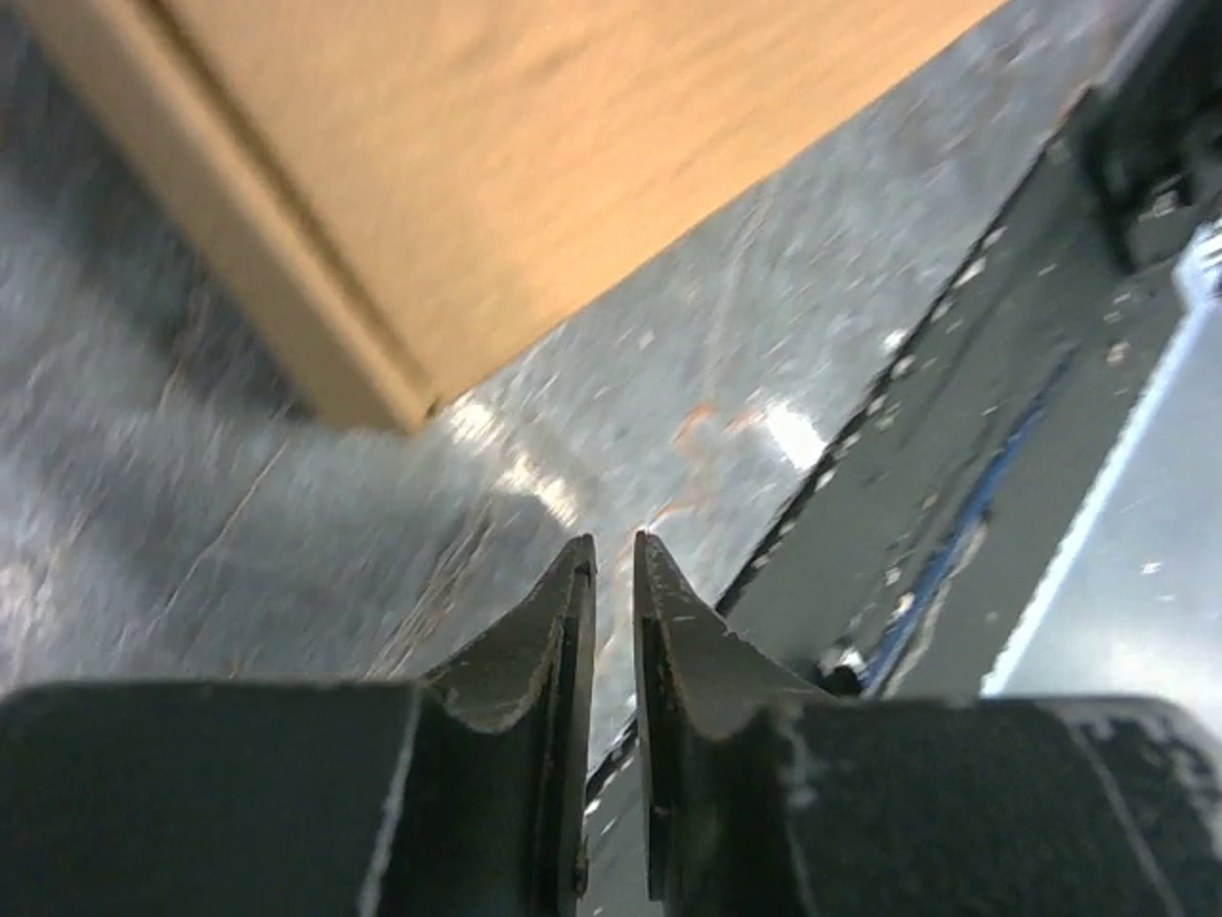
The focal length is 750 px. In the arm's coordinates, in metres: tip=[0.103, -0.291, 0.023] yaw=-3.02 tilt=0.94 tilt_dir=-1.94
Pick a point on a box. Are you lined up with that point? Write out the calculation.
Box: at (413, 182)
Where the gripper would land if lowered vertically: (571, 545)
Gap right in the image ~ -0.050 m
Gap up in the image ~ 0.056 m
Image right, in the arm's axes = (cos(yaw), sin(yaw)) = (cos(-3.02), sin(-3.02)) = (-0.993, -0.121)
Image up, in the arm's axes = (-sin(yaw), cos(yaw)) = (0.121, -0.993)
Move = gap right * image right + gap up * image up = -0.050 * (-0.993, -0.121) + 0.056 * (0.121, -0.993) = (0.056, -0.050) m
Target = tip + move = (0.103, -0.291) + (0.056, -0.050) = (0.159, -0.341) m
Distance to move = sqrt(0.056**2 + (-0.050)**2) = 0.075 m
Lined up (within 0.02 m)? 0.075 >= 0.02, so no
